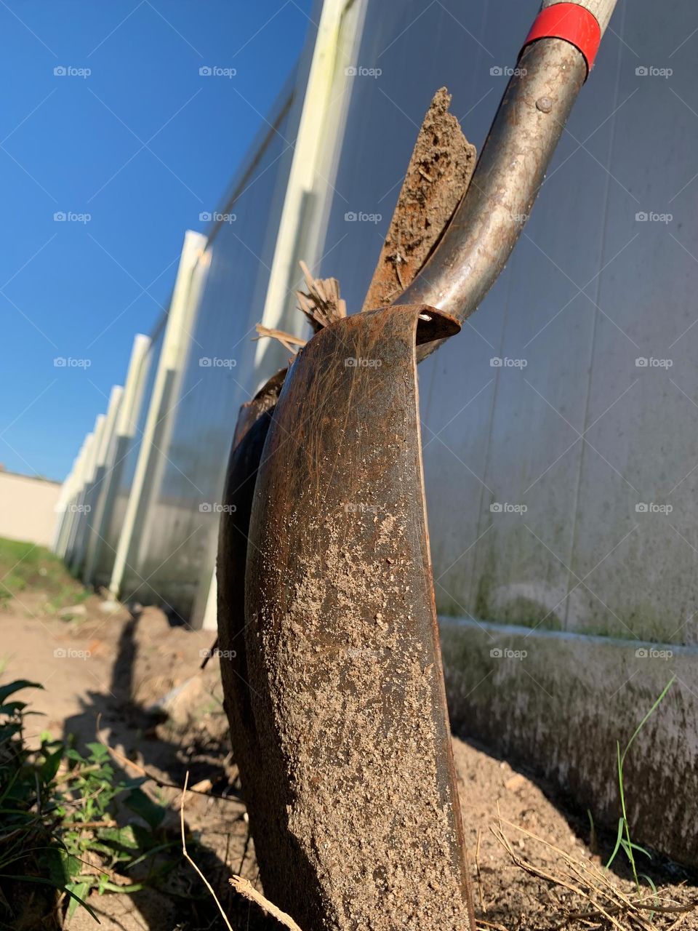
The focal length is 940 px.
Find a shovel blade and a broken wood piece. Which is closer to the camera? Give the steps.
Shovel blade: at (352, 645), depth: about 36.9 cm
Broken wood piece: at (424, 201), depth: about 50.3 cm
Depths: 36.9 < 50.3
Closer: shovel blade
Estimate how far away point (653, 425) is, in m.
0.554
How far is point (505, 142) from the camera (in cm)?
46.7
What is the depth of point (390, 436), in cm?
37.8
